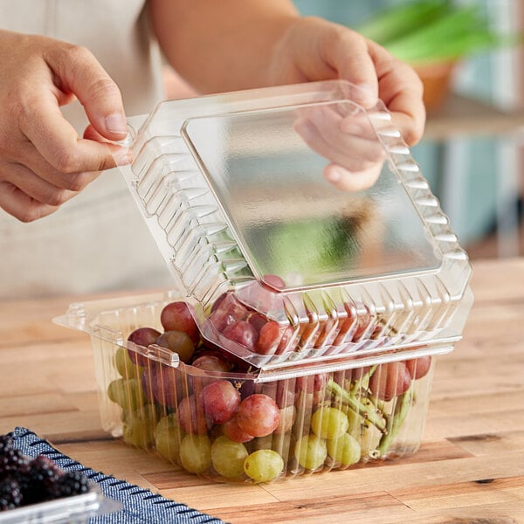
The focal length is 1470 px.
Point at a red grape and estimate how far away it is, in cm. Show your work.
Position in the image: (180, 320)
Edges: (164, 306), (199, 337)
Apparent size = sqrt((199 - 164)**2 + (337 - 306)**2) = 47 px
Actual size ~ 2.5 cm
Distance = focal length * actual size / apparent size = 1470 * 2.5 / 47 = 78.2 cm
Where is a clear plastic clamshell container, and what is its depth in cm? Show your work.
Position in the image: (281, 287)
Edges: (250, 479), (313, 85)
Apparent size = sqrt((313 - 250)**2 + (479 - 85)**2) = 399 px
Actual size ~ 20.9 cm
Distance = focal length * actual size / apparent size = 1470 * 20.9 / 399 = 77.0 cm
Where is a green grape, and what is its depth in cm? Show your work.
Position in the image: (168, 438)
Edges: (168, 415), (169, 461)
Apparent size = sqrt((169 - 168)**2 + (461 - 415)**2) = 46 px
Actual size ~ 2.4 cm
Distance = focal length * actual size / apparent size = 1470 * 2.4 / 46 = 76.7 cm
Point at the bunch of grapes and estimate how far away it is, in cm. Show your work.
Position in the image: (254, 410)
Edges: (110, 384), (403, 418)
Apparent size = sqrt((403 - 110)**2 + (418 - 384)**2) = 295 px
Actual size ~ 15.3 cm
Distance = focal length * actual size / apparent size = 1470 * 15.3 / 295 = 76.2 cm
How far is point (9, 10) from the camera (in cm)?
101.9
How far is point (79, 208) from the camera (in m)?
1.081
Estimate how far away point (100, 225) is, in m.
1.094
